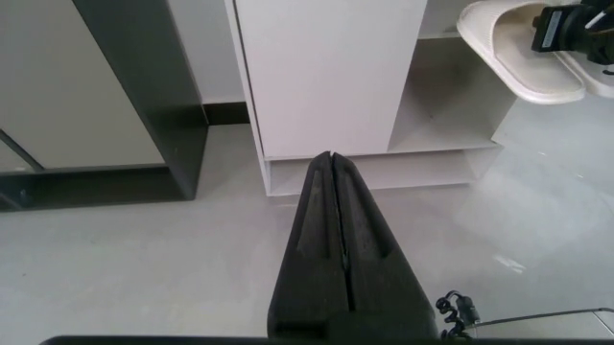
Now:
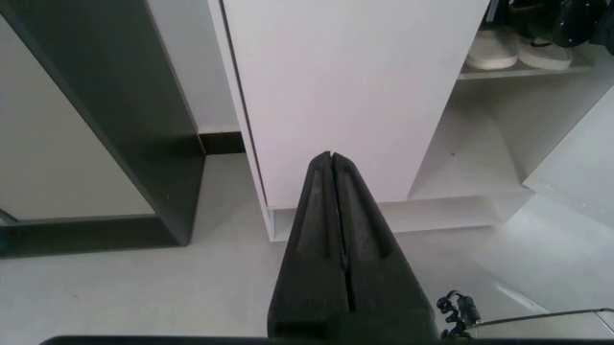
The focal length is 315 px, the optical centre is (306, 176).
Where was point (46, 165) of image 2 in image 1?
[75, 111]
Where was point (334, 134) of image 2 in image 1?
[321, 84]
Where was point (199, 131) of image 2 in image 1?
[202, 102]
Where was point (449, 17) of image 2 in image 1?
out of view
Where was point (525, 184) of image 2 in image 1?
[493, 139]
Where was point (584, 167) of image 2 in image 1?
[540, 117]
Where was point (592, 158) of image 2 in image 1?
[545, 108]
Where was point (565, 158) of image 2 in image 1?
[524, 110]
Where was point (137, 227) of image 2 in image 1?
[148, 184]
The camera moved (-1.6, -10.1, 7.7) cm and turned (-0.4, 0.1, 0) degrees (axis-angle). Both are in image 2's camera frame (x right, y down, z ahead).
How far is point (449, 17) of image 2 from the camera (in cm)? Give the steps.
Match in image 1: out of view, so can't triangulate
Depth ≈ 33.6 cm
